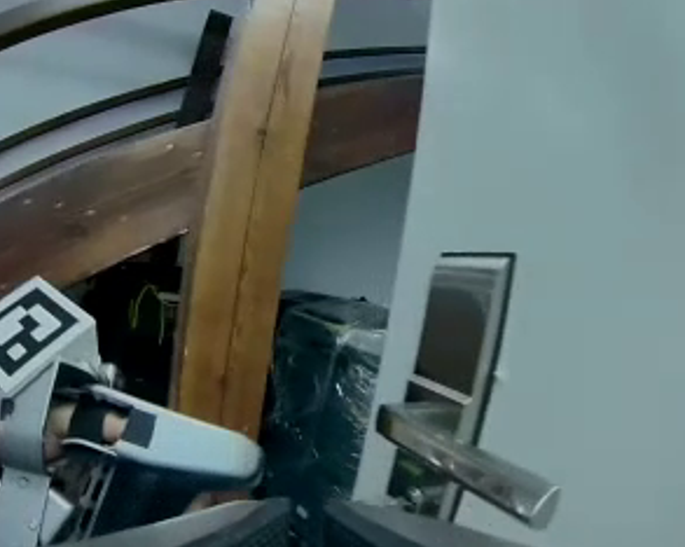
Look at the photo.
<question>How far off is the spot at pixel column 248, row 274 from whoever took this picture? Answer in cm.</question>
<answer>59.9 cm</answer>
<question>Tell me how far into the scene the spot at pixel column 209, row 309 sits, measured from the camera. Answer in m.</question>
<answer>0.561 m</answer>
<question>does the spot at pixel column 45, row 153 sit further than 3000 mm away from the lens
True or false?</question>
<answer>False</answer>
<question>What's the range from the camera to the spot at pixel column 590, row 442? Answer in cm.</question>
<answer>16.9 cm</answer>
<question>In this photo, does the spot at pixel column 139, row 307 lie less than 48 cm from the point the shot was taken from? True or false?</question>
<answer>False</answer>
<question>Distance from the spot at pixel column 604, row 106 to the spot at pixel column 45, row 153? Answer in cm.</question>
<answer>227.4 cm</answer>
